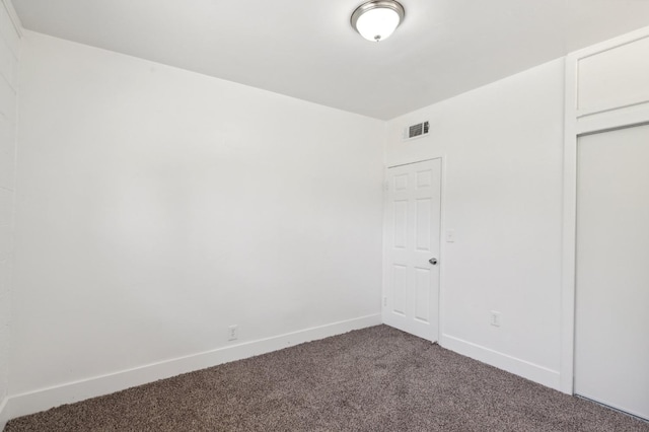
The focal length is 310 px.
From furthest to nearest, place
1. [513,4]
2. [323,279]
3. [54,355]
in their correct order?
[323,279]
[54,355]
[513,4]

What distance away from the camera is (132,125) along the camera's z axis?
253 cm

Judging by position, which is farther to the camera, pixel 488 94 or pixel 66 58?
pixel 488 94

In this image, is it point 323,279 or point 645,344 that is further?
point 323,279

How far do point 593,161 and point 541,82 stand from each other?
79 centimetres

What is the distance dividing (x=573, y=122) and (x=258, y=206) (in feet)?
9.12

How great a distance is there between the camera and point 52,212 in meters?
2.25

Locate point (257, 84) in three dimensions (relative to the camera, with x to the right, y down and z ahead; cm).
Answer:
(-66, -129, 304)

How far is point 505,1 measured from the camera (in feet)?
6.11

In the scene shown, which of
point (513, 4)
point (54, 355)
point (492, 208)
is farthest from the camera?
point (492, 208)

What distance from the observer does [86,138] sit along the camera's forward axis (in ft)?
7.76

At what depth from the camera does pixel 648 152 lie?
212 centimetres

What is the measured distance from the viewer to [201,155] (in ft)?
9.23

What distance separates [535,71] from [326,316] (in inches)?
123

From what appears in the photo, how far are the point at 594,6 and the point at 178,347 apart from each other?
389 centimetres

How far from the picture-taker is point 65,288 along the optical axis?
229cm

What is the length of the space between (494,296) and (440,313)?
2.06 ft

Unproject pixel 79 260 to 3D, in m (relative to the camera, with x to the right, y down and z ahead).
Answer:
(-1.84, 0.33, 2.33)

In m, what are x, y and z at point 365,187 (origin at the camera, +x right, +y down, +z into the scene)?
(0.52, -0.37, 3.94)

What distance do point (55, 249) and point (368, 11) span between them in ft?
8.89

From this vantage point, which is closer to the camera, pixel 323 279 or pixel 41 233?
pixel 41 233

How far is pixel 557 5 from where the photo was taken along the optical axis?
6.23 ft

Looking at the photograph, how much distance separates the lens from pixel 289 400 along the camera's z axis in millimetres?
2295
